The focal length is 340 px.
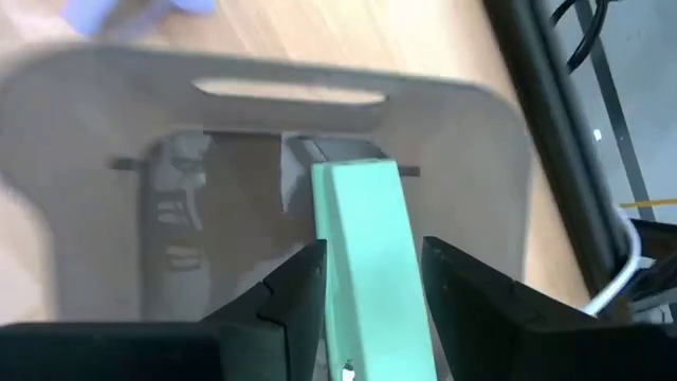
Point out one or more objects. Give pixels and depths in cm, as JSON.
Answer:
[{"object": "green stapler", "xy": [364, 254], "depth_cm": 10.3}]

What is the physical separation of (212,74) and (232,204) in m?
0.06

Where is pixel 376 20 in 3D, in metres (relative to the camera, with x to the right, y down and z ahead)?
(0.018, -0.088, 0.174)

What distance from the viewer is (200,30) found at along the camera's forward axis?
0.15 meters

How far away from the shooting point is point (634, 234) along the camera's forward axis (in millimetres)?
209

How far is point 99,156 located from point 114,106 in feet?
0.07

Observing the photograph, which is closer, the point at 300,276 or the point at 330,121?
the point at 300,276

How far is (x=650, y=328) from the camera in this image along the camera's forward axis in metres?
0.04

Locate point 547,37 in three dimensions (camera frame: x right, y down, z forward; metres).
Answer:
(0.113, -0.085, 0.184)

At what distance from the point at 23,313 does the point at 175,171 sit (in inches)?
3.34

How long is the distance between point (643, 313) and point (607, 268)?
0.04m

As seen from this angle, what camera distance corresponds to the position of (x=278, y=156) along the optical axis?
0.544 feet

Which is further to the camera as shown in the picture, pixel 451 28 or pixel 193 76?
pixel 451 28

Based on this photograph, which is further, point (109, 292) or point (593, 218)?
point (593, 218)

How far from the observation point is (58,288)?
14.5 cm

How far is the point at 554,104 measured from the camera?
193 mm

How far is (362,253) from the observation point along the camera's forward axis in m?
0.10

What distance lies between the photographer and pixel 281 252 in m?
0.17
